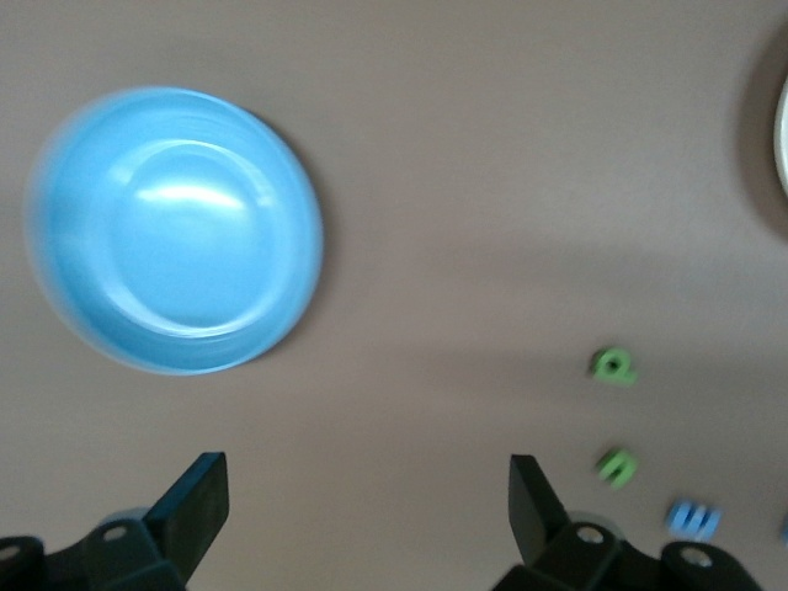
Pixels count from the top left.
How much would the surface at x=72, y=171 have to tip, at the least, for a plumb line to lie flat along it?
63°
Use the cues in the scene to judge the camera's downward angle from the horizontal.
80°
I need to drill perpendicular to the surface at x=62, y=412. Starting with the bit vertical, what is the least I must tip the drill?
0°
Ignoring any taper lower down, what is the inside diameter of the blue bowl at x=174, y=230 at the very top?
0.191 metres
